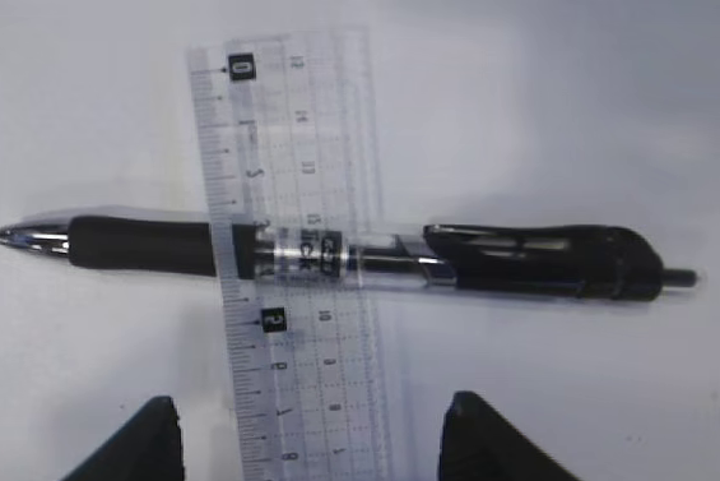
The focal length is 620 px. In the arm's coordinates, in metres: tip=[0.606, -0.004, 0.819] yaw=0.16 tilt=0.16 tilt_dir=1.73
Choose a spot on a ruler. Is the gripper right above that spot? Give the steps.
Ruler: at (282, 102)
Where the gripper would land: (306, 377)
Offset right in the image ≈ -0.005 m
Offset up in the image ≈ 0.059 m
Image right, in the arm's axes = (cos(yaw), sin(yaw)) = (cos(0.16), sin(0.16)) = (0.987, 0.159)
Image up, in the arm's axes = (-sin(yaw), cos(yaw)) = (-0.159, 0.987)
Move = offset right × image right + offset up × image up = -0.005 × (0.987, 0.159) + 0.059 × (-0.159, 0.987) = (-0.014, 0.057) m
Target = tip + move = (0.606, -0.004) + (-0.014, 0.057) = (0.592, 0.053) m
Length of the move = √((-0.014)² + 0.057²) = 0.059 m
Lined up (within 0.02 m)? 0.059 ≥ 0.02, so no
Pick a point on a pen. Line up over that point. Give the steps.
Pen: at (605, 262)
Where the gripper would land: (306, 377)
Offset right in the image ≈ 0.062 m
Offset up in the image ≈ 0.026 m
Image right, in the arm's axes = (cos(yaw), sin(yaw)) = (cos(0.16), sin(0.16)) = (0.987, 0.159)
Image up, in the arm's axes = (-sin(yaw), cos(yaw)) = (-0.159, 0.987)
Move = offset right × image right + offset up × image up = 0.062 × (0.987, 0.159) + 0.026 × (-0.159, 0.987) = (0.057, 0.036) m
Target = tip + move = (0.606, -0.004) + (0.057, 0.036) = (0.663, 0.032) m
Length of the move = √(0.057² + 0.036²) = 0.067 m
Already lined up (within 0.02 m)? 0.067 ≥ 0.02, so no
